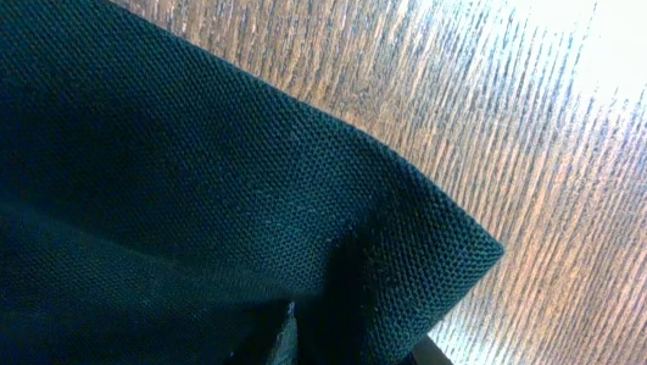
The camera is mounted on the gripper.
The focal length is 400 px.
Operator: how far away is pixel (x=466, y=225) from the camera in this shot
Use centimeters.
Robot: 7.3 cm from the camera.
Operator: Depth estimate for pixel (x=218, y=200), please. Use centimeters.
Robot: About 8.1 cm.
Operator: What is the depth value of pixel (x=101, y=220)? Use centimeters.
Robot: It's about 8.5 cm away.
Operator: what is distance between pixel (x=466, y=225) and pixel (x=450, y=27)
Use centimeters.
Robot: Straight line: 3.8 cm.
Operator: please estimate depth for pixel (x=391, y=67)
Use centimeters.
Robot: The depth is 7.8 cm.
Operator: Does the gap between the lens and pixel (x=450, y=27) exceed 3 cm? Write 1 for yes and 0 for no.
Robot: 1
